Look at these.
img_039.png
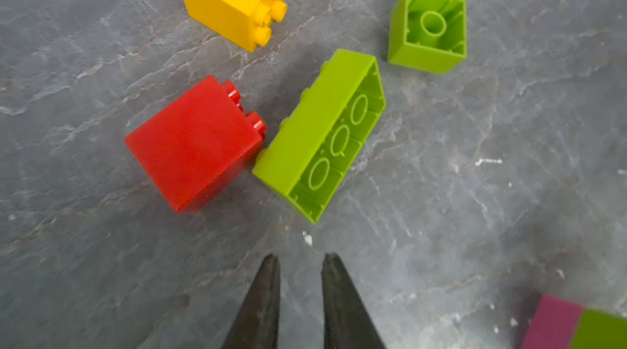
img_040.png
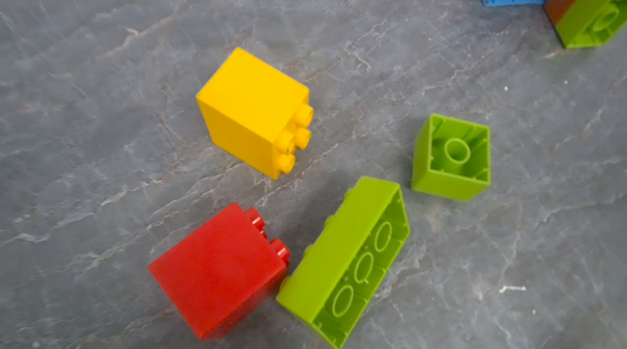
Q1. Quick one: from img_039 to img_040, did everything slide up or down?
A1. down

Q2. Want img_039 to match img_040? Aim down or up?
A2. up

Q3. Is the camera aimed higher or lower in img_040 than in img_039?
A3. higher

